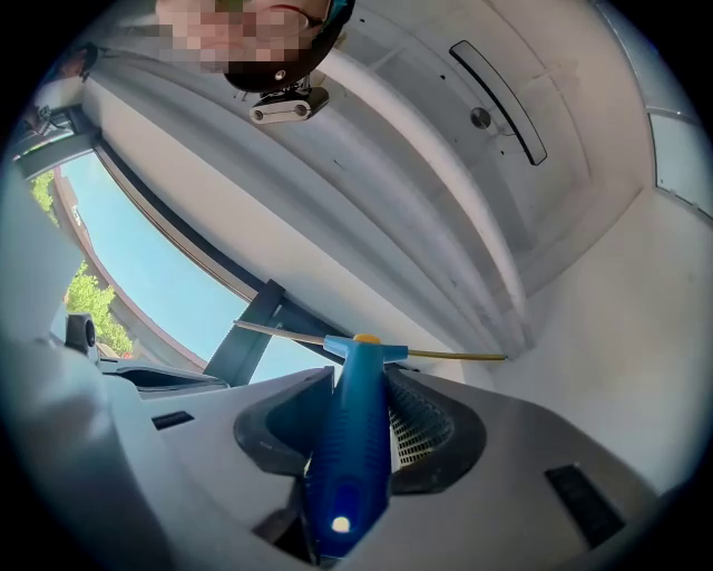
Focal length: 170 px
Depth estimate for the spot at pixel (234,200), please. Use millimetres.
390 mm
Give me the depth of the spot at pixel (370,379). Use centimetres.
10.9 cm
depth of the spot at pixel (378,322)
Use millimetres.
653 mm
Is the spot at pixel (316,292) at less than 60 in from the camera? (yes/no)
Yes
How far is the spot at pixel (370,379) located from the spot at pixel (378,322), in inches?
21.8 in
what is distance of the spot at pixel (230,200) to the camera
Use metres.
0.390 m
